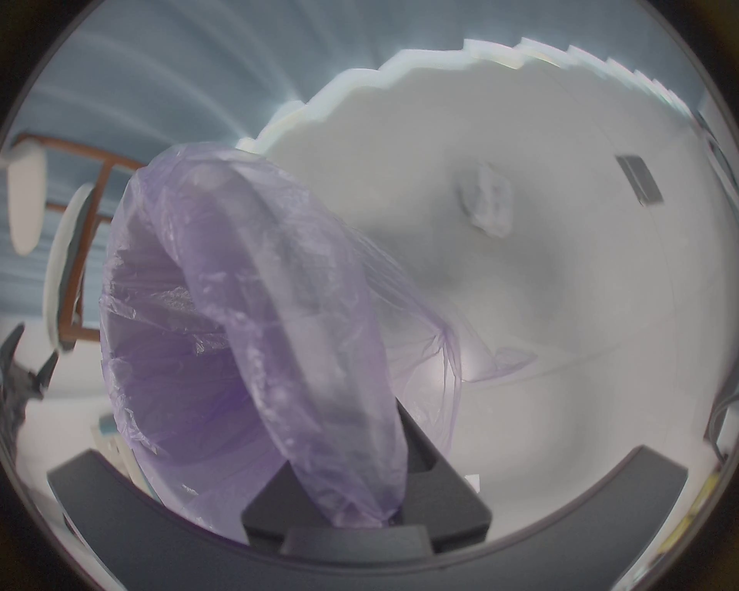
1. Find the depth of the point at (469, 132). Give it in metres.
It's about 0.290 m away.
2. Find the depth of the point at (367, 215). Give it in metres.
It's about 0.347 m away.
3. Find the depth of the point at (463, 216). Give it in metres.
It's about 0.287 m away.
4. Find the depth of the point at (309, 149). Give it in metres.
It's about 0.418 m away.
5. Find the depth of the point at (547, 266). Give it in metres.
It's about 0.237 m away.
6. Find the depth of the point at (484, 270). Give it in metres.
It's about 0.273 m away.
